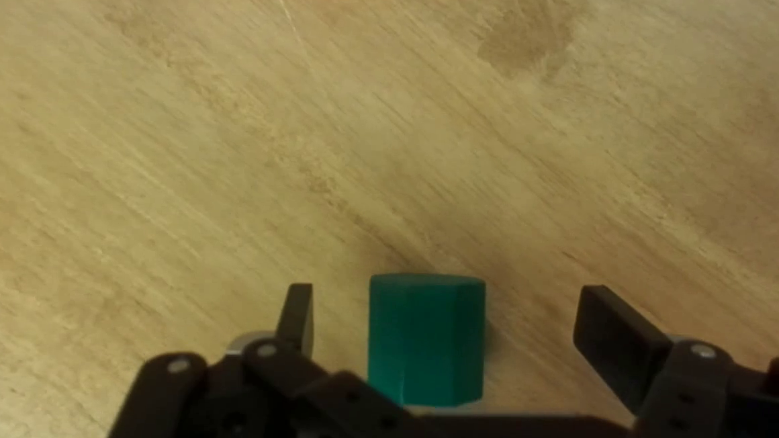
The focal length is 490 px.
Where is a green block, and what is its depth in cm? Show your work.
Position in the image: (426, 342)
Endpoints: (368, 338), (485, 341)
Apparent span = √((485 - 368)² + (341 - 338)²) = 117 px
True span ≈ 3.6 cm
Depth = focal length · true span / apparent span = 490 · 3.6 / 117 = 15.1 cm
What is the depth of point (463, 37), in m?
0.182
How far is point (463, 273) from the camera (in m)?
0.183
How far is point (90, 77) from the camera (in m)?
0.194
